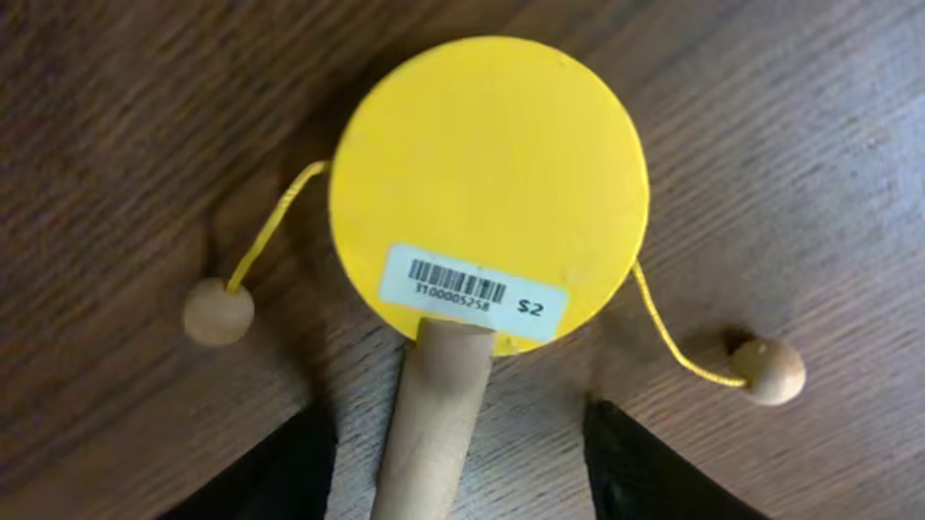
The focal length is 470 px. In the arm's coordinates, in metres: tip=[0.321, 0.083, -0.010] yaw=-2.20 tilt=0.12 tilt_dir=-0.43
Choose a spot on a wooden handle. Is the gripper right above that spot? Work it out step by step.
Wooden handle: at (432, 419)
Spot straight below the gripper: (459, 427)
Gap right in the image ≈ -0.003 m
Gap up in the image ≈ 0.010 m
Image right, in the arm's axes = (cos(yaw), sin(yaw)) = (cos(-2.20), sin(-2.20)) = (-0.589, -0.808)
Image up, in the arm's axes = (-sin(yaw), cos(yaw)) = (0.808, -0.589)
Move = gap right × image right + gap up × image up = -0.003 × (-0.589, -0.808) + 0.010 × (0.808, -0.589) = (0.010, -0.003) m
New position = tip + move = (0.321, 0.083) + (0.010, -0.003) = (0.331, 0.080) m
Distance to move = √(0.010² + (-0.003)²) = 0.010 m
Lined up (within 0.02 m)? 0.010 < 0.02, so yes
